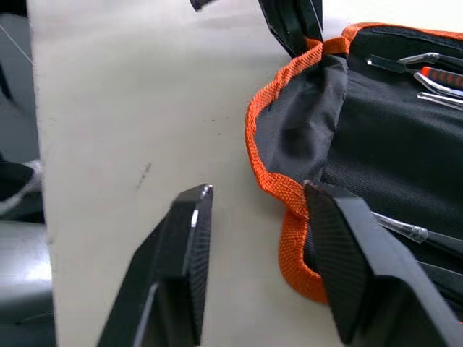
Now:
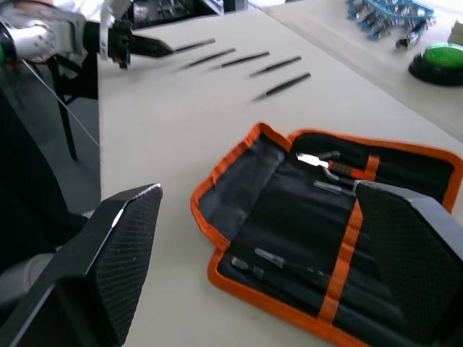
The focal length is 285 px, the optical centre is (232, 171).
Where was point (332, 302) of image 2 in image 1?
out of view
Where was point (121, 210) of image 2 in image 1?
on the gripper
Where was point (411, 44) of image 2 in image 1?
out of view
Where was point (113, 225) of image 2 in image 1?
on the gripper
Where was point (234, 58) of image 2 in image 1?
out of view
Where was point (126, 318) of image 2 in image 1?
on the gripper
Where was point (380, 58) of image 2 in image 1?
out of view
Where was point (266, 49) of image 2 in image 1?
out of view
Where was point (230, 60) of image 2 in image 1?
out of view
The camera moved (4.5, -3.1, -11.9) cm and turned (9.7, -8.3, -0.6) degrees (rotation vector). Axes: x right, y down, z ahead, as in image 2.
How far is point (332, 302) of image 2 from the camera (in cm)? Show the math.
Match in image 1: out of view, so can't triangulate
Estimated depth ≈ 19.7 cm
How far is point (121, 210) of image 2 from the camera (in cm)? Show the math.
Match in image 1: it moves with the camera, so can't triangulate
Estimated depth ≈ 7.1 cm
